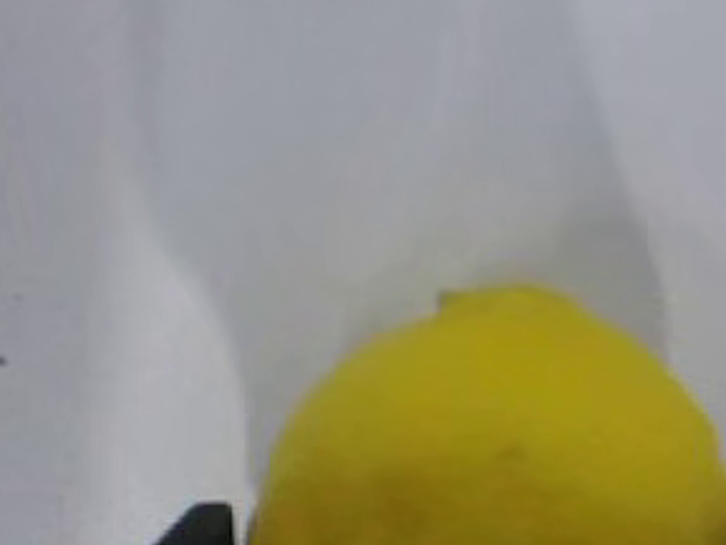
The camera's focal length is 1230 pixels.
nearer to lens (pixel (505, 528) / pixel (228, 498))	pixel (505, 528)
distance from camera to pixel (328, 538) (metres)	0.104
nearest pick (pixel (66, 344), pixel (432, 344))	pixel (432, 344)
